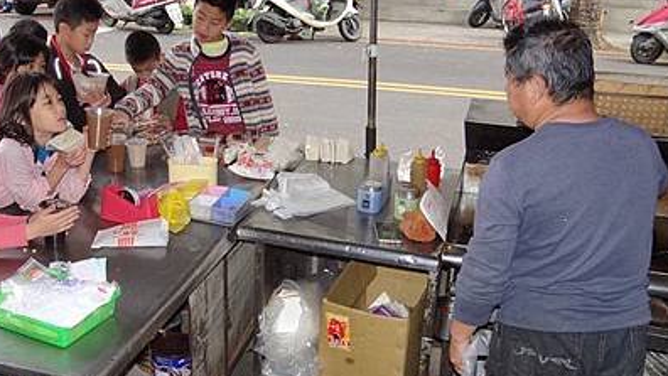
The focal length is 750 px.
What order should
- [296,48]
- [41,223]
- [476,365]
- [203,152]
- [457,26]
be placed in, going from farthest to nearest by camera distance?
[457,26] → [296,48] → [203,152] → [476,365] → [41,223]

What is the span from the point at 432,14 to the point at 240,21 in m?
3.76

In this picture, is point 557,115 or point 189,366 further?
point 189,366

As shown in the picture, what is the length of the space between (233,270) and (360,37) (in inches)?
344

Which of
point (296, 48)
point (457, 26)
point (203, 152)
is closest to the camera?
point (203, 152)

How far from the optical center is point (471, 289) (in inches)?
80.2

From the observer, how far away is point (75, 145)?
8.71ft

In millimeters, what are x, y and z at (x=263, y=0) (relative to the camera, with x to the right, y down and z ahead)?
(-976, -2613, 10365)

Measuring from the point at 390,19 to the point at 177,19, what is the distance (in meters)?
3.93

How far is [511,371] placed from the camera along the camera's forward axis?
7.11ft

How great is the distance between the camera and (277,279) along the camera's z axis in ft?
10.8

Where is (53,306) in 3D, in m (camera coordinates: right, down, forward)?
(-0.74, 0.31, 1.94)

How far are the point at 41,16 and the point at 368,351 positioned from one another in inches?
481

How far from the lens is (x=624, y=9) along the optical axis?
45.7ft

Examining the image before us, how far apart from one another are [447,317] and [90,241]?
1341 mm

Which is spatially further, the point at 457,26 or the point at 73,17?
the point at 457,26

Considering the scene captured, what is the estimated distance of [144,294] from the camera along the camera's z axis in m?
2.15

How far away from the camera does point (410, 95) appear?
7842 mm

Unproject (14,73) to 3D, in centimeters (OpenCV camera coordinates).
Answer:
(-133, -48, 301)

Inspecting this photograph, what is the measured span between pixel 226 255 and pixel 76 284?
714 mm

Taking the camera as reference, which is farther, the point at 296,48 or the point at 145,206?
the point at 296,48

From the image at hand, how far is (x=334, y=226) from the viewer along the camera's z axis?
8.79ft

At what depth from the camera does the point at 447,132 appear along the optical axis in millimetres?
6641
